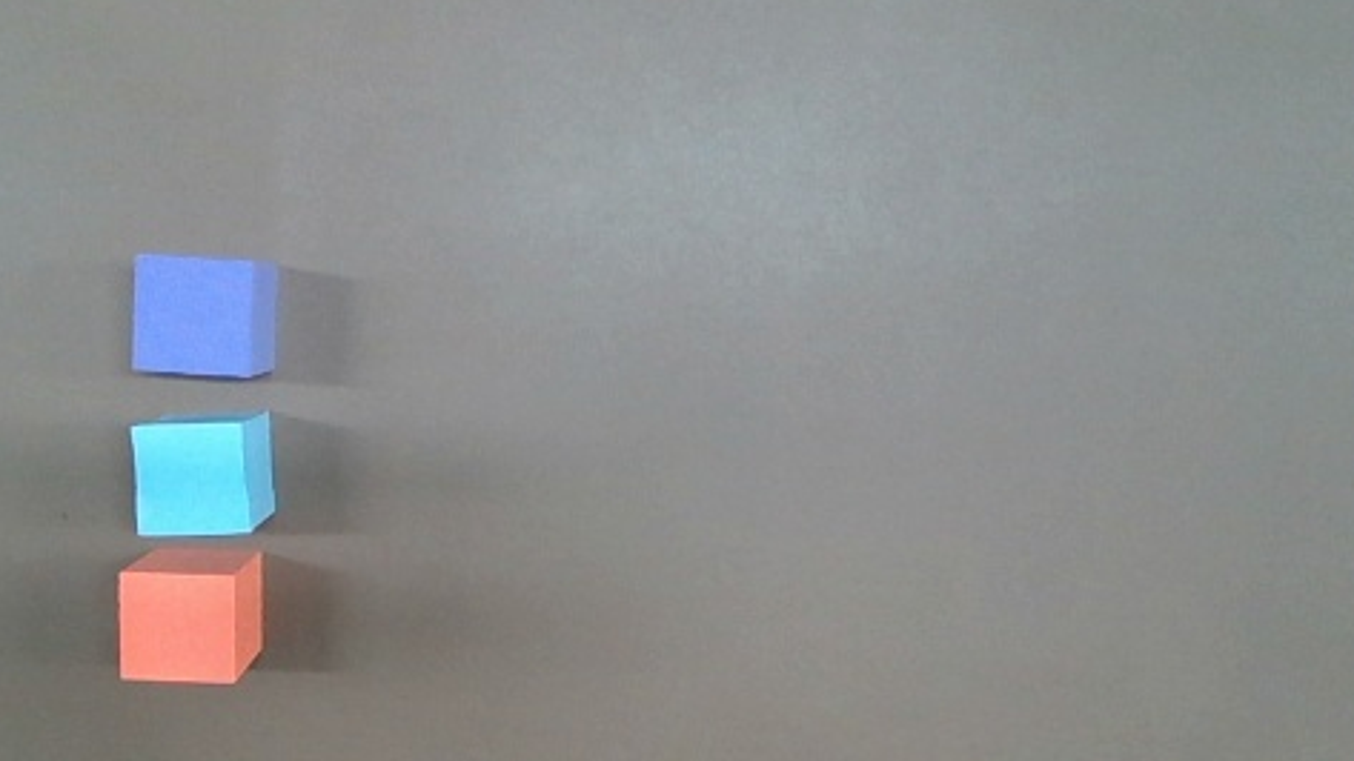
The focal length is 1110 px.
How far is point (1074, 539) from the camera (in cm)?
66.1
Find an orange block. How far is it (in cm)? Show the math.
Location: (193, 602)
Edge pixels: (121, 615), (264, 615)
Apparent size = 264 - 121 = 143 px
Actual size ~ 7.7 cm
Distance from the camera = focal length * actual size / apparent size = 1110 * 7.7 / 143 = 59.8 cm
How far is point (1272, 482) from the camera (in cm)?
65.9
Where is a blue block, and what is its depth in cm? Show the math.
Location: (207, 313)
Edge pixels: (203, 376), (207, 259)
Apparent size = sqrt((207 - 203)**2 + (376 - 259)**2) = 117 px
Actual size ~ 6.0 cm
Distance from the camera = focal length * actual size / apparent size = 1110 * 6.0 / 117 = 56.9 cm
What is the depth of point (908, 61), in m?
0.617
